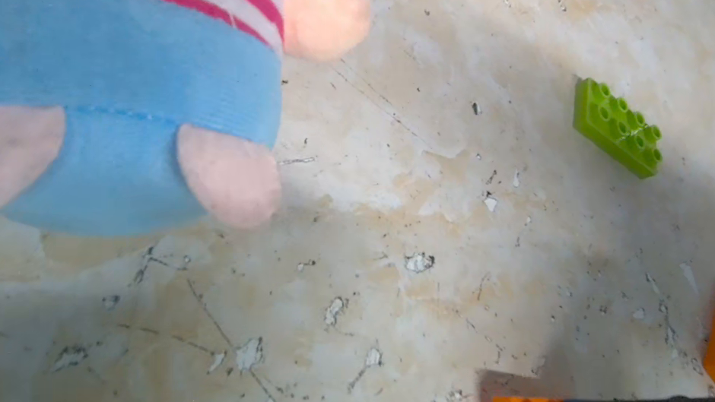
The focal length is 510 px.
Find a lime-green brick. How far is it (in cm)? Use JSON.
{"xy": [604, 121], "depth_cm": 29.0}
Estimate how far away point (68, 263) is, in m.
0.147
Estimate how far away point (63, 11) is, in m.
0.102
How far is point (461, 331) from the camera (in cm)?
21.0
